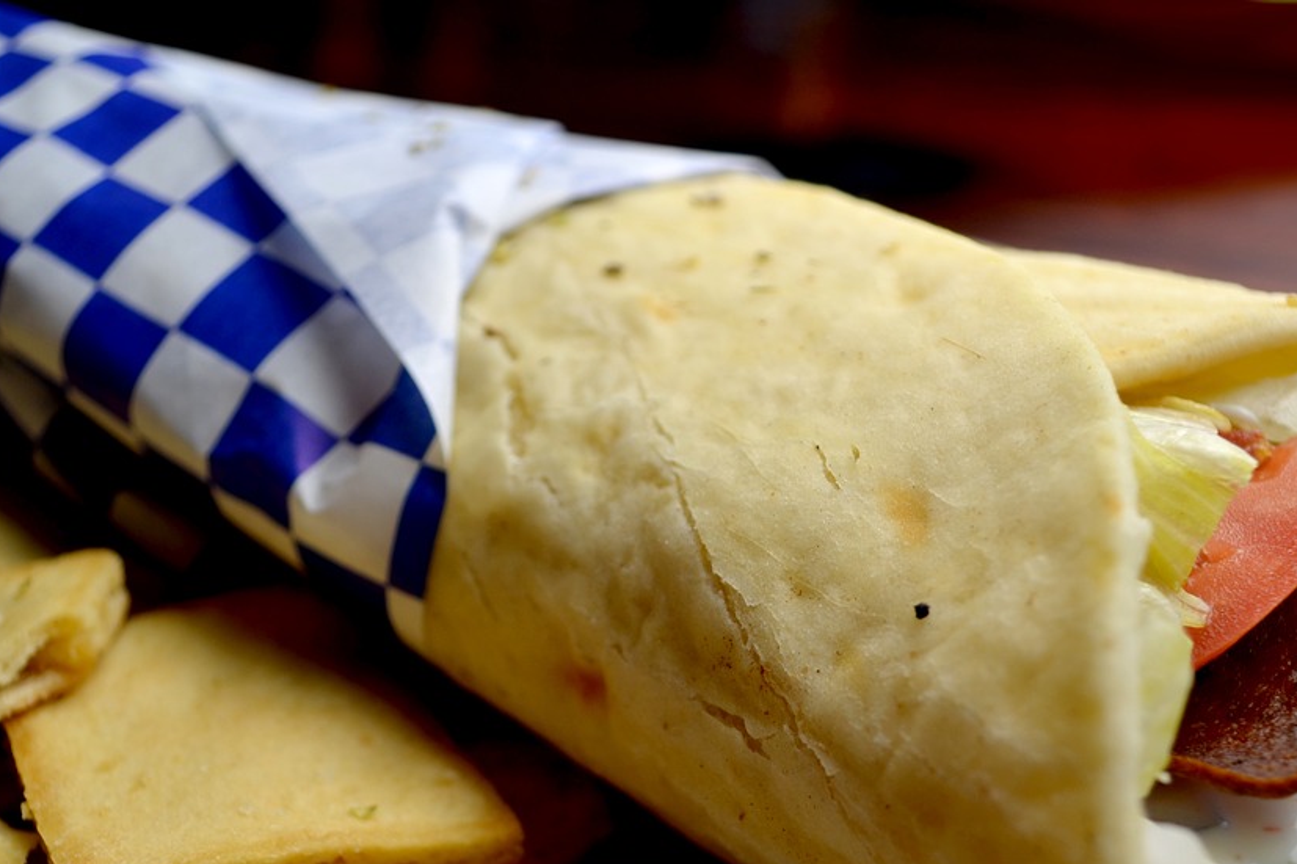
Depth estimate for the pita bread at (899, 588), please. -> 221 mm
